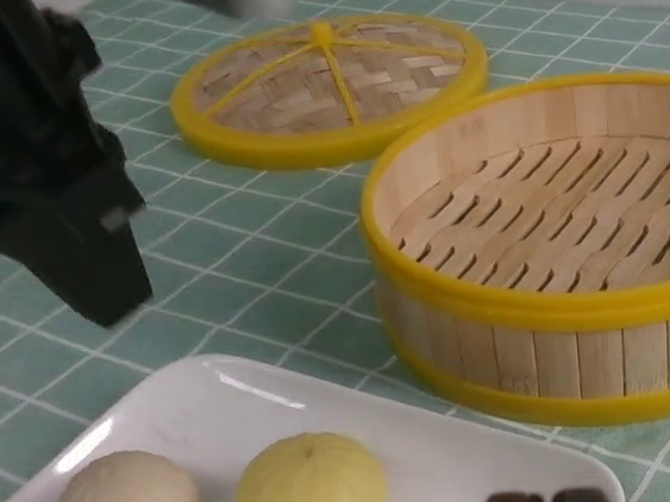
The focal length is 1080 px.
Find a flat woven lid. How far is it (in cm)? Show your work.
Pixel: (330, 82)
Opposite edges: (172, 116), (488, 69)
Size in pixels = √((488 - 172)² + (116 - 69)²) = 319 px
Physical size ≈ 19.8 cm
Depth = focal length · physical size / size in pixels = 1080 · 19.8 / 319 = 67.0 cm
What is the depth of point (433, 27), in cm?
70.8
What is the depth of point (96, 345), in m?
0.516
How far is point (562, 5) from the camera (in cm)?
79.6
